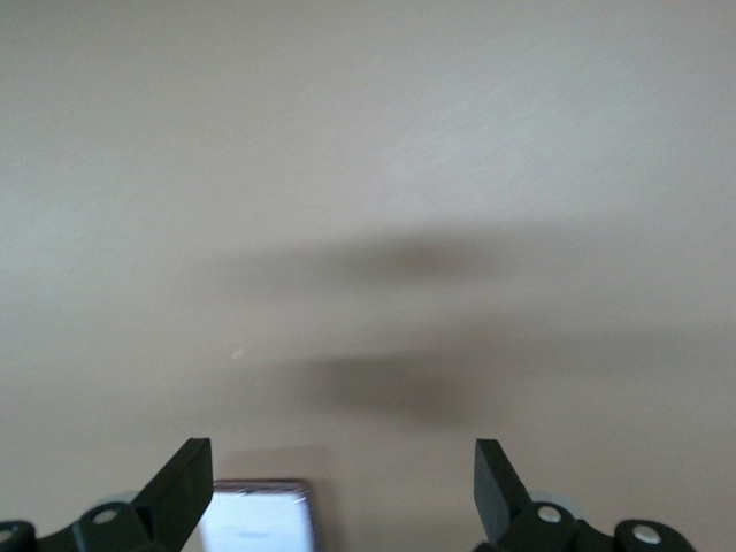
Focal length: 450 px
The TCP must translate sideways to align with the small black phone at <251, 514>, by 7.0 cm left.
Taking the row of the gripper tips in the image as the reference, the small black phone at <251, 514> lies below it.
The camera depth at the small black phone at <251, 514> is 29.3 cm.
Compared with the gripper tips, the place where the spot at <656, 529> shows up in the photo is lower.
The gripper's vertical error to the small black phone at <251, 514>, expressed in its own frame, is 10.3 cm down.
